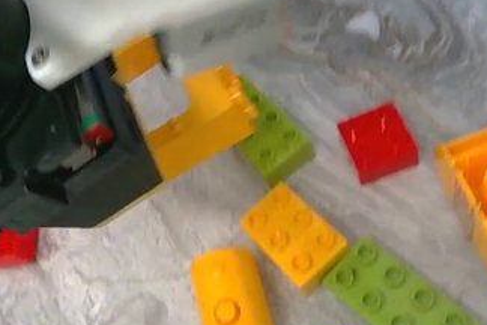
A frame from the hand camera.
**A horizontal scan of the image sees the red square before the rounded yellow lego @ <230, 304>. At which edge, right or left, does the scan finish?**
left

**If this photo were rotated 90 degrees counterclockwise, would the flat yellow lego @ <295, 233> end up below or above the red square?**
below

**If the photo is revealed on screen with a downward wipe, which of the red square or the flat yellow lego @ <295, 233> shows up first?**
the red square

